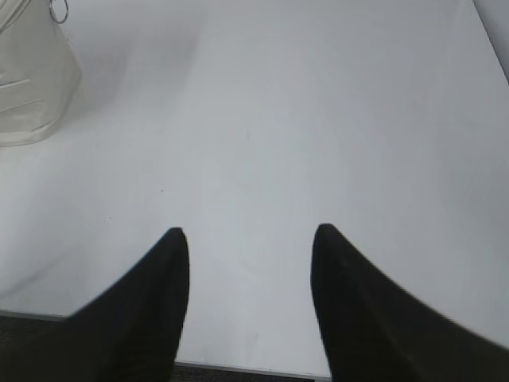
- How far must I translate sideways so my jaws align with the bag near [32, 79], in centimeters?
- Left 19.9 centimeters.
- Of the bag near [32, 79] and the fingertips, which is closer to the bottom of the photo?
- The fingertips.
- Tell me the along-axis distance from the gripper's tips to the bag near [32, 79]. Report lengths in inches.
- 10.8 inches.
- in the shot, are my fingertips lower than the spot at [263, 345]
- No.
